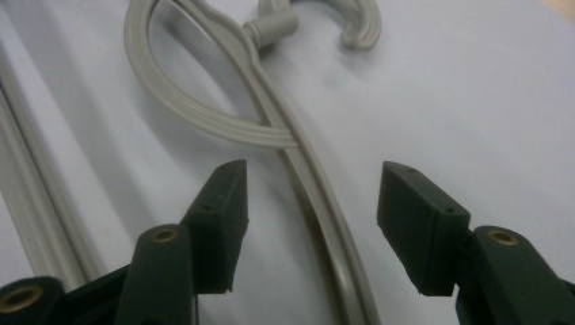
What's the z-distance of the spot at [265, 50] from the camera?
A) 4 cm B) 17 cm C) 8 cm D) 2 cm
B
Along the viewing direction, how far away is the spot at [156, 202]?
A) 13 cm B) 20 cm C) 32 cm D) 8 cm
A
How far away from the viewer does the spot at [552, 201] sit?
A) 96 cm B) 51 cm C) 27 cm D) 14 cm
D
